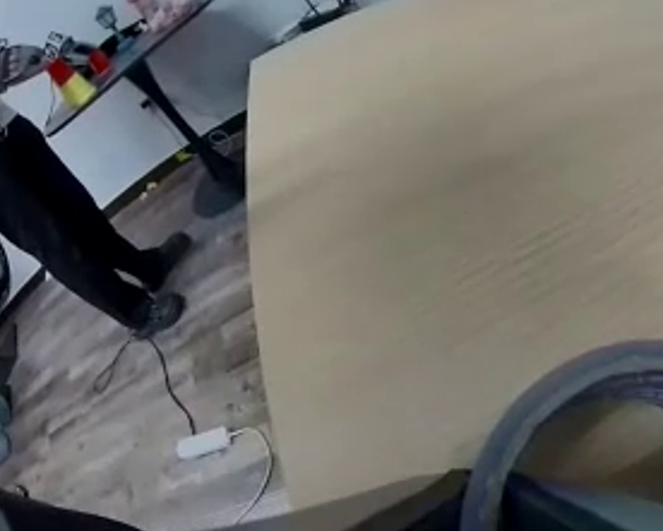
The surface at column 647, row 464 — depth? Approximately 7.6 cm
What distance is the surface at column 198, row 270 from the camera at? Approximately 155.2 cm
Compute the depth of the surface at column 589, row 152 in camera coordinates. Approximately 14.8 cm
How far are the surface at column 198, row 270 and the surface at column 589, row 152 from each other? Approximately 155.7 cm
Could you estimate how far the surface at column 642, row 330 is from the camera? Approximately 9.7 cm
Is it the surface at column 496, row 118 or the surface at column 236, row 395 that's closer to the camera? The surface at column 496, row 118
Measure the straight-line distance from the surface at column 236, row 395 to the surface at column 642, row 330. Approximately 119.0 cm
how far away is the surface at column 522, row 500 from the camera in this shot Approximately 6.9 cm
